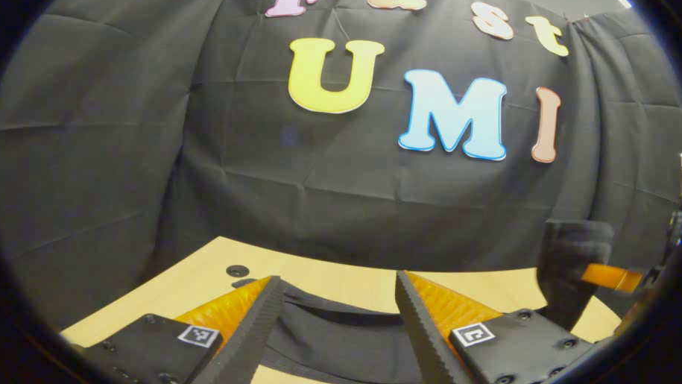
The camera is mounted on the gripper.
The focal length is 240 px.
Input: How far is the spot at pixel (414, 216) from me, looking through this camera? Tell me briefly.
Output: From the lens, the spot at pixel (414, 216) is about 70.8 centimeters away.
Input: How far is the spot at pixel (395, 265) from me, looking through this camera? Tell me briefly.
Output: From the lens, the spot at pixel (395, 265) is about 73.9 centimeters away.
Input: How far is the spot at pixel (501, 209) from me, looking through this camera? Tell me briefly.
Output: From the lens, the spot at pixel (501, 209) is about 66.6 centimeters away.
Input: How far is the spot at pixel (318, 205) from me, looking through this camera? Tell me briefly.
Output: From the lens, the spot at pixel (318, 205) is about 77.7 centimeters away.
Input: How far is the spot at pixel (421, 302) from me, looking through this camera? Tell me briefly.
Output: From the lens, the spot at pixel (421, 302) is about 10.6 centimeters away.
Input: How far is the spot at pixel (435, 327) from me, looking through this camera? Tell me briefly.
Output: From the lens, the spot at pixel (435, 327) is about 8.1 centimeters away.
